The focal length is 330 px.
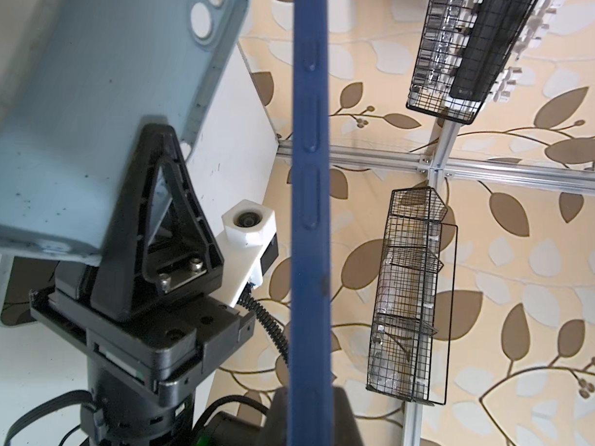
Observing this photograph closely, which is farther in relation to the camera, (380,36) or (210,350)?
(380,36)

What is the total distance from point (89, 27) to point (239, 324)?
14.1cm

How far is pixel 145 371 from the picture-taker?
149 millimetres

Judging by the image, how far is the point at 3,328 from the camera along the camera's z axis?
289 millimetres

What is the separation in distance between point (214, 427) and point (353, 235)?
25.06 inches

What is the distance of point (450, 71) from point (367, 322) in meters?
0.512

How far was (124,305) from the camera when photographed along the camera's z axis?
0.153m

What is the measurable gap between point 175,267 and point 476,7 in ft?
1.124

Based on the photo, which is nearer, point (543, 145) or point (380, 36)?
point (380, 36)

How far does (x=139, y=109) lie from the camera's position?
0.491 ft

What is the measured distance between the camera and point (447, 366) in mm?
647

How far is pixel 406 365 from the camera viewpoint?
607 mm

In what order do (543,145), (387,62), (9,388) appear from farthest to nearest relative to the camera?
(543,145) > (387,62) > (9,388)

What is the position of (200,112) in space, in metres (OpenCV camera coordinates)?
(-0.054, -0.058, 0.184)

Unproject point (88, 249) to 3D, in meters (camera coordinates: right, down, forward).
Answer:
(-0.092, 0.011, 0.148)

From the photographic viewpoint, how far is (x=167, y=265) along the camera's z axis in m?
0.171

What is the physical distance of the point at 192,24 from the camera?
0.164 m

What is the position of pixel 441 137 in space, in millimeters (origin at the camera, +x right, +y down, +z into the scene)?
(309, -172, 687)

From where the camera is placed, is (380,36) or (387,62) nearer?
(380,36)

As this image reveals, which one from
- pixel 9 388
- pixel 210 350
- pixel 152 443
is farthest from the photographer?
pixel 9 388

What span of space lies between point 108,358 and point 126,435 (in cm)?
4.8

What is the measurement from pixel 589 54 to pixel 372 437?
0.721 metres

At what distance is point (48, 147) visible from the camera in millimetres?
118
